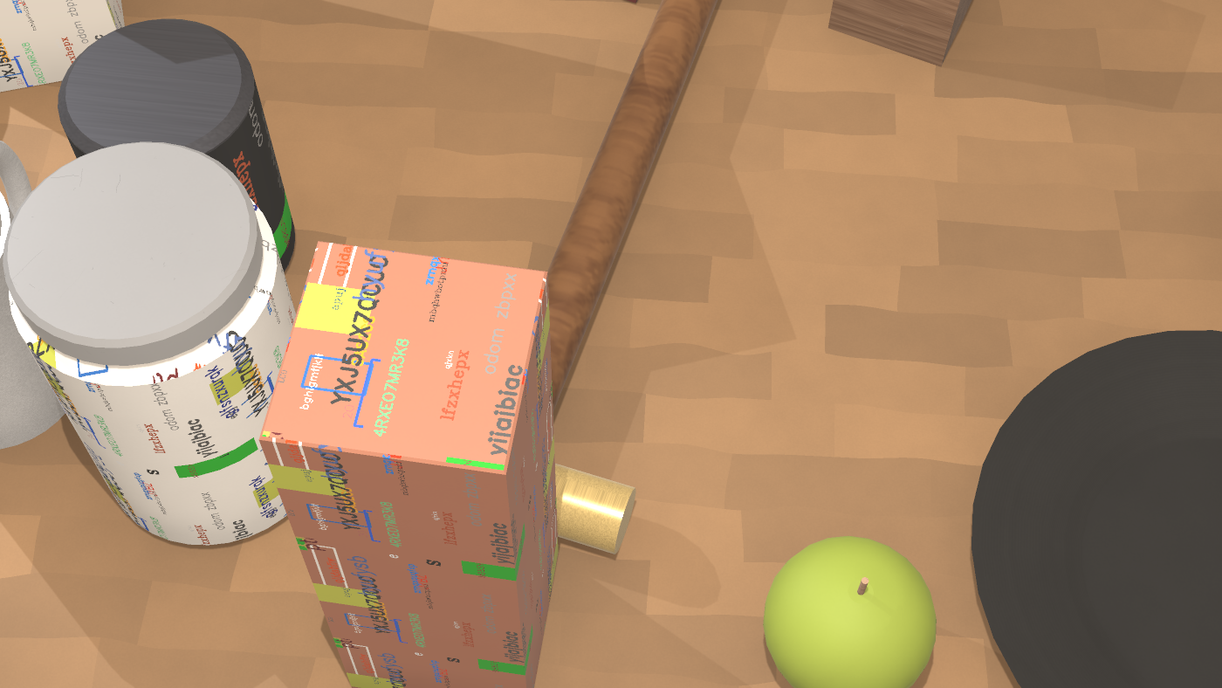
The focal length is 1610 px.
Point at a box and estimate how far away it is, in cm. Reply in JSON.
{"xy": [421, 464], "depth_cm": 42.8}
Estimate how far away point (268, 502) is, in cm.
61.5
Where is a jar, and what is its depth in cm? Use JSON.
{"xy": [158, 331], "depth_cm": 50.5}
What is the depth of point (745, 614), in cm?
62.0
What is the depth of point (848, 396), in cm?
67.0
